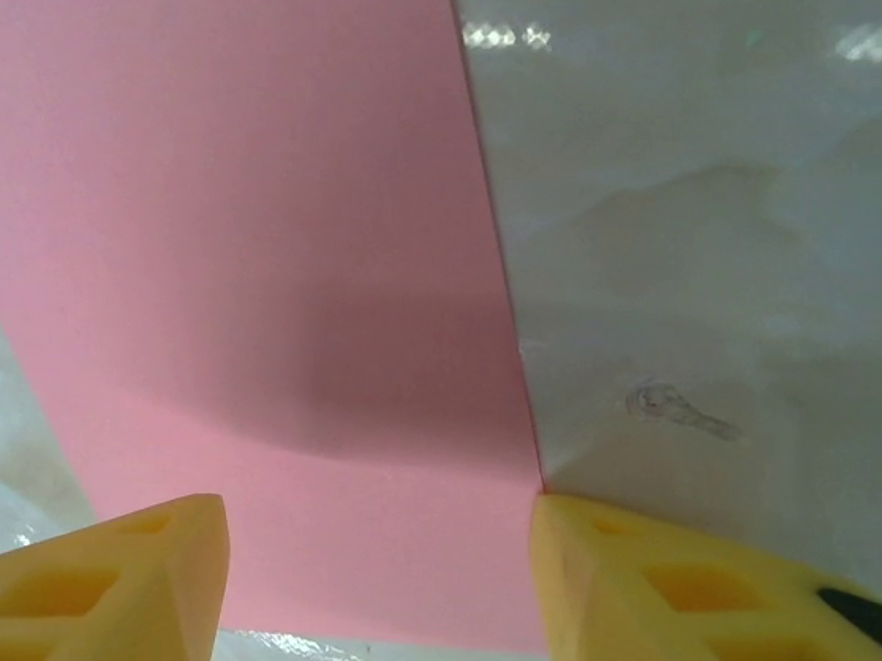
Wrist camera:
end effector lateral offset to the paper near column 236, row 201: left: 2.1 centimeters
required vertical TCP shift to the paper near column 236, row 201, wrist frame: up: 4.5 centimeters
the paper near column 236, row 201 ahead of fingertips along the gripper's axis: 1.6 centimeters
